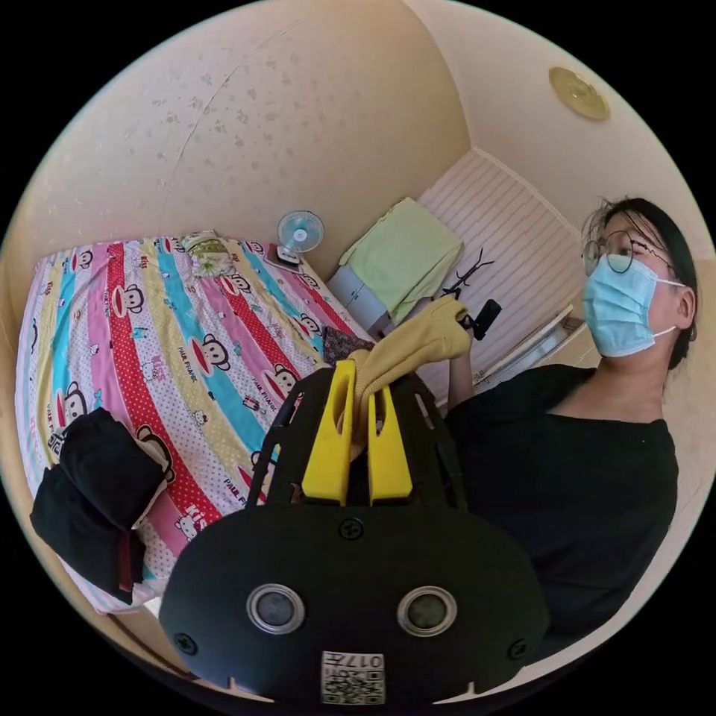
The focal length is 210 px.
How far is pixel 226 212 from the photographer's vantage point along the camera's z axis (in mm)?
1109

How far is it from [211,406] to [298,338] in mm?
682

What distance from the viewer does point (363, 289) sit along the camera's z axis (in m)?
2.548

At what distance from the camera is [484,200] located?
6.019 ft

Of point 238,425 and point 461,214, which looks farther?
point 461,214

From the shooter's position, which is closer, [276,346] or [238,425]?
[238,425]

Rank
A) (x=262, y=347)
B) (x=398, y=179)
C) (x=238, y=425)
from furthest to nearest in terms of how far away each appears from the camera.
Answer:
(x=398, y=179), (x=262, y=347), (x=238, y=425)

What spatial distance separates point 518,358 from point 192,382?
9.706 ft

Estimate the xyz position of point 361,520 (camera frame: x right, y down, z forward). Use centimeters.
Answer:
(0.0, 4.2, 4.8)

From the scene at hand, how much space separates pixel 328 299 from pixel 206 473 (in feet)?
4.967

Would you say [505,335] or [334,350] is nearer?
[334,350]

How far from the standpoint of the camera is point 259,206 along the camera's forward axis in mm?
1266

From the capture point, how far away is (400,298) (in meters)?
2.422

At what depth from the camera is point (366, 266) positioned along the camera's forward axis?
244.8 cm

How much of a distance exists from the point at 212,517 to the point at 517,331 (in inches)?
123.17

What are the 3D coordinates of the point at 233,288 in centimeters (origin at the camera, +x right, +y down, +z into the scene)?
(-81.3, -49.5, 114.2)

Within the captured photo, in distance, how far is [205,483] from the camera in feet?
1.794

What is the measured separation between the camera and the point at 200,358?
2.591ft

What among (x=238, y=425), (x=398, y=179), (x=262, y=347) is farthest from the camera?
(x=398, y=179)

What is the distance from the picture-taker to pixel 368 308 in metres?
2.583

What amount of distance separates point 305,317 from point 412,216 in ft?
6.224

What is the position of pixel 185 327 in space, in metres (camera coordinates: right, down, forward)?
(-0.854, -0.189, 0.796)

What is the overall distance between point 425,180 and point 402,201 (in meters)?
0.473
